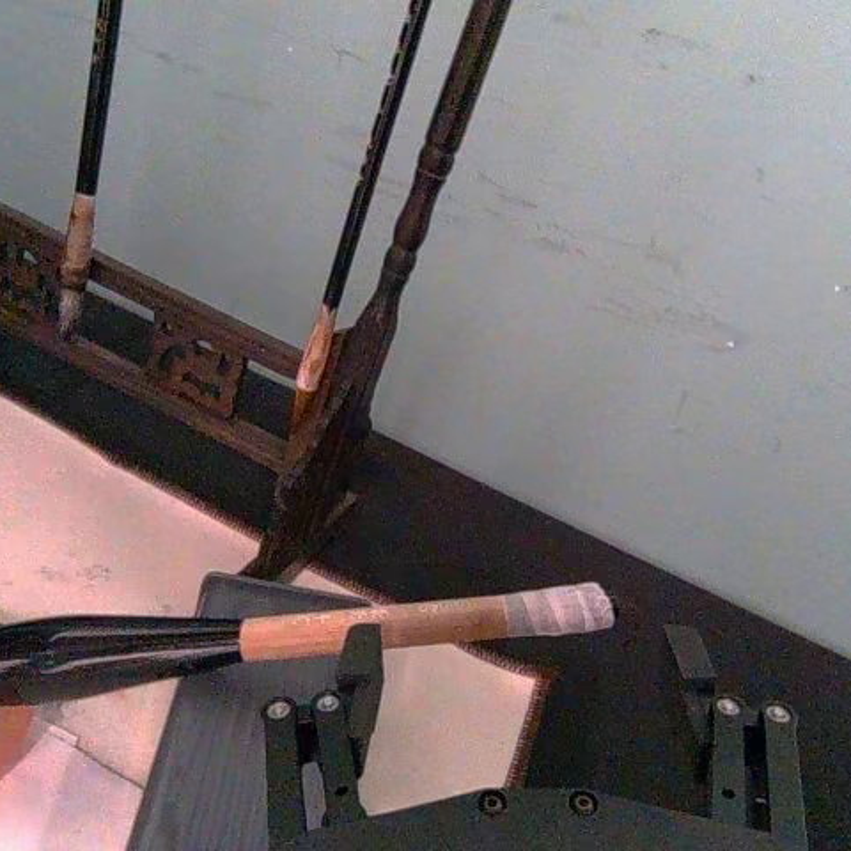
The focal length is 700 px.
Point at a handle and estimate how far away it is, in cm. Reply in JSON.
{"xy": [562, 610], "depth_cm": 21.4}
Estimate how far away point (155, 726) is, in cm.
24.6
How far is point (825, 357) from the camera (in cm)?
40.0
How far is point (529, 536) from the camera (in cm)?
44.4
